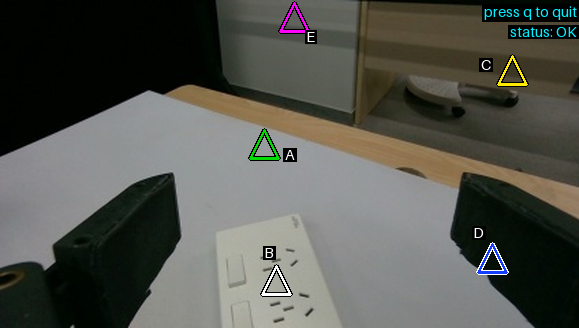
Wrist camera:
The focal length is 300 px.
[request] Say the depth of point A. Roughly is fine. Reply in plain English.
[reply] Close to 45 cm.
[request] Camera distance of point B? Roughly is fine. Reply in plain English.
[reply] I'd estimate 24 cm.
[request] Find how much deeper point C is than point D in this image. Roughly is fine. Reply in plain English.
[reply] by 110 cm
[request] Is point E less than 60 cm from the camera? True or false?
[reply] false
